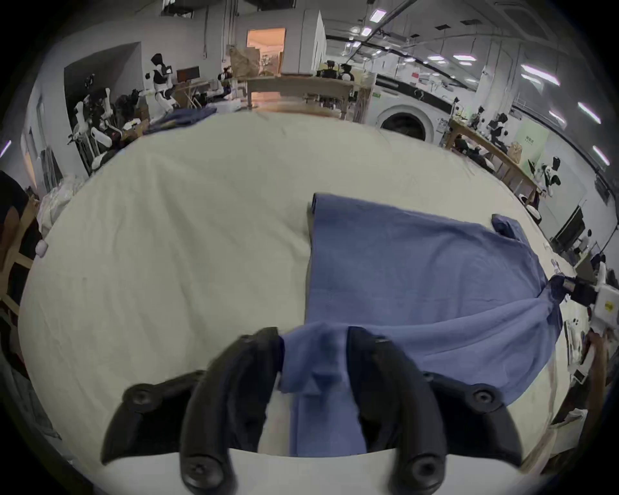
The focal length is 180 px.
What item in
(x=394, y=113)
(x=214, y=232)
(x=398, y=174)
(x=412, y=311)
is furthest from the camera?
(x=394, y=113)

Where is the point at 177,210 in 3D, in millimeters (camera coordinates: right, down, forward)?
(-186, -53, 213)

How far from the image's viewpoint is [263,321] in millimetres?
146

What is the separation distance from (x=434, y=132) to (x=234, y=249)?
1.445m

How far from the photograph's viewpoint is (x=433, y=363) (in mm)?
116

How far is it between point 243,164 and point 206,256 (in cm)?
20.5

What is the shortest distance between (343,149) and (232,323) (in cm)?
42.5

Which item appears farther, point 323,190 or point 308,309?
point 323,190

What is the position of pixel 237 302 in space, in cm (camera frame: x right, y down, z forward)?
(-6.5, 4.9, 15.4)

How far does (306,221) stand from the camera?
0.224 m

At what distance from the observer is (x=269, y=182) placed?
0.881 ft

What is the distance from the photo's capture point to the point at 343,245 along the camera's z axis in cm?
19.8

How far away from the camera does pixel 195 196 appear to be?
234 millimetres

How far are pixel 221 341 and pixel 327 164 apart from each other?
1.091 ft

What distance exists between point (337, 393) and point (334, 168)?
0.335m

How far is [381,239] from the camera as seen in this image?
0.678ft

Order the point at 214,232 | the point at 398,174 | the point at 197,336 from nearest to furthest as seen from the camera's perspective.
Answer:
1. the point at 197,336
2. the point at 214,232
3. the point at 398,174

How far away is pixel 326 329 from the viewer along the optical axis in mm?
123

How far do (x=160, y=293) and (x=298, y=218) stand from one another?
0.181m

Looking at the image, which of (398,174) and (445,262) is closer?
(445,262)

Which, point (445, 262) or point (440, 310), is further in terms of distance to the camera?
point (445, 262)

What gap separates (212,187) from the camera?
25.0 cm

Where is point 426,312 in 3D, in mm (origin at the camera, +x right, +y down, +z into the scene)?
(121, 68, 160)
